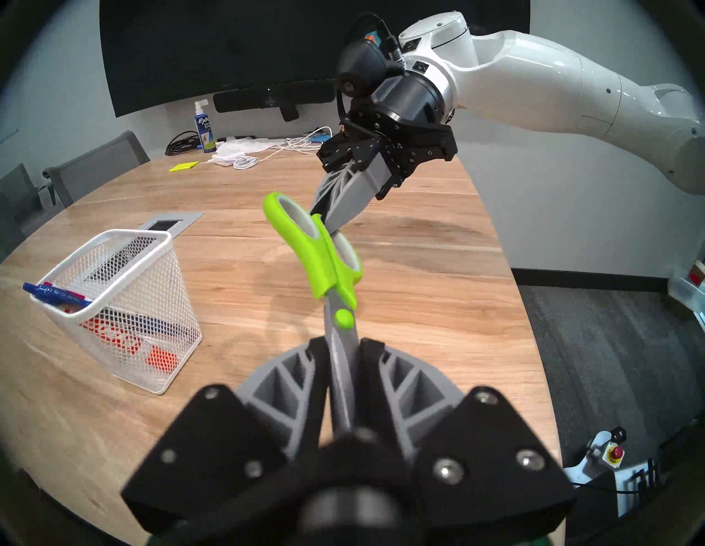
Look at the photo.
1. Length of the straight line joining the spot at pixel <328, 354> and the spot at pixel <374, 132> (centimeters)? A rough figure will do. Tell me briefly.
distance from the spot at pixel <328, 354> to the spot at pixel <374, 132> is roughly 20 centimeters
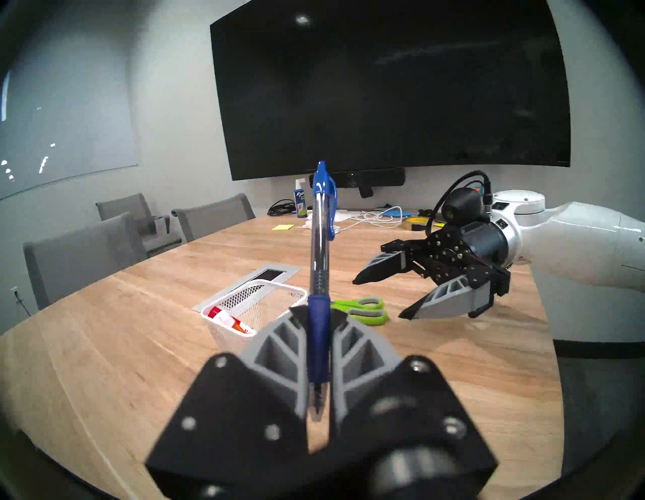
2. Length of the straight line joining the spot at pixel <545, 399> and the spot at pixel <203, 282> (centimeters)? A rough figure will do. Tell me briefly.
distance from the spot at pixel <545, 399> to the spot at pixel <203, 282> is roughly 68 centimeters
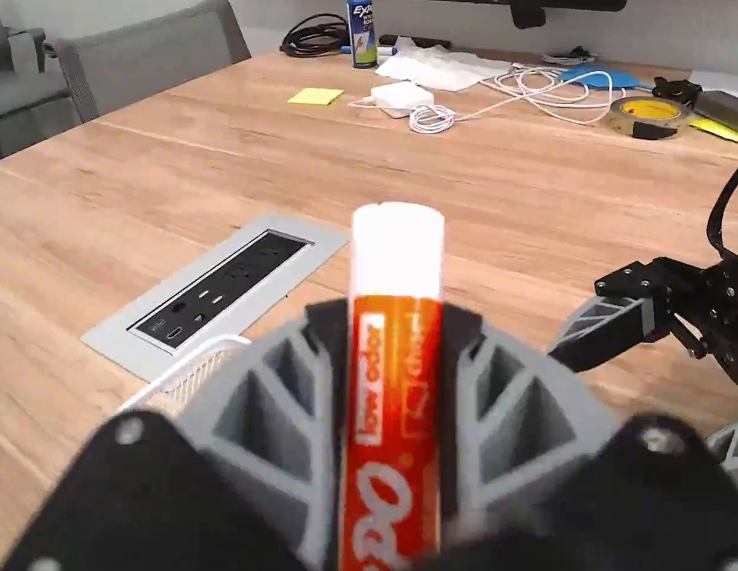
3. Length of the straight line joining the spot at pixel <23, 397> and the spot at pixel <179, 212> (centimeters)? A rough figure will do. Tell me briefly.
distance from the spot at pixel <23, 397> to the spot at pixel <179, 212> is roughly 29 centimeters
